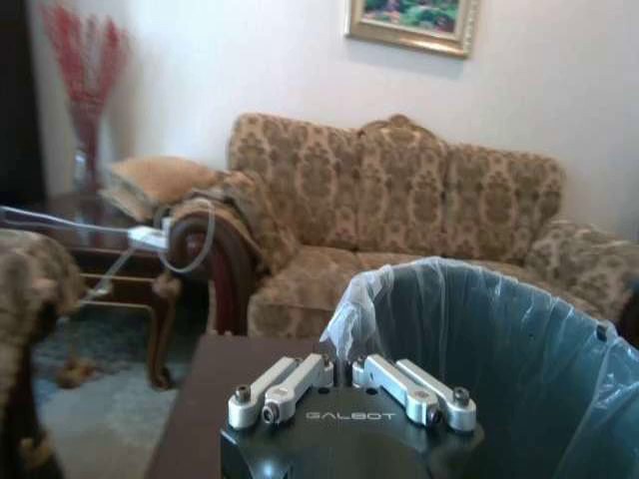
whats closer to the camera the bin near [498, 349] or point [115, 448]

The bin near [498, 349]

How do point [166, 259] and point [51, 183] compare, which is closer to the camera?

Point [166, 259]

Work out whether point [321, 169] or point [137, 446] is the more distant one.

Point [321, 169]

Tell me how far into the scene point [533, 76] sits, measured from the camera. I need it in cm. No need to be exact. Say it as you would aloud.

Two hundred twenty-one centimetres

